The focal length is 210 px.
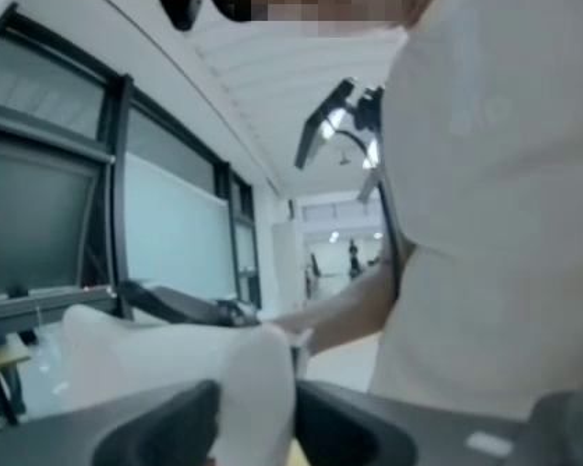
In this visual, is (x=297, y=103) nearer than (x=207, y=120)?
No

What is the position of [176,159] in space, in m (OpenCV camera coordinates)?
(-1.113, -0.780, 1.909)

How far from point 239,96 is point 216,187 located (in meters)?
1.14

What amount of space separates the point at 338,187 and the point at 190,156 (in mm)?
3488

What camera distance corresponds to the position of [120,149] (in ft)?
3.39

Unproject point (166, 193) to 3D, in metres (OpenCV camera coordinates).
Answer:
(-1.032, -0.375, 1.598)

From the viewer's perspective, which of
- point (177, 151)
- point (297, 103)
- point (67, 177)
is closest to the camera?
point (67, 177)

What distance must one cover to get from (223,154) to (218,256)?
1.35m

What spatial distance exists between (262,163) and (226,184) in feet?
2.56

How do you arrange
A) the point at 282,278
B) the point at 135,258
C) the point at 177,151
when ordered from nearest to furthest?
the point at 135,258
the point at 177,151
the point at 282,278

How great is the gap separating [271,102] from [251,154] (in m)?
0.73

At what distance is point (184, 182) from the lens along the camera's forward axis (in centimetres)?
184.4

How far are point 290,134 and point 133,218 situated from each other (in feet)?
7.91

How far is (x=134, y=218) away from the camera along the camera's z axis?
122.4cm

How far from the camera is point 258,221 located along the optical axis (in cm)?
359.9

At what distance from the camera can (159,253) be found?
1.42 meters

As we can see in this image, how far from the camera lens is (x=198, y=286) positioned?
183.1cm

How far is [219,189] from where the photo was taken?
8.870ft

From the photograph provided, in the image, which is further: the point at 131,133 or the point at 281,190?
the point at 281,190

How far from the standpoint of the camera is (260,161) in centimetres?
312.3

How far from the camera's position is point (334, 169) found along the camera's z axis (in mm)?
4207

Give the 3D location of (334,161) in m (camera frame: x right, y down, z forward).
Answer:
(0.780, -1.309, 3.877)
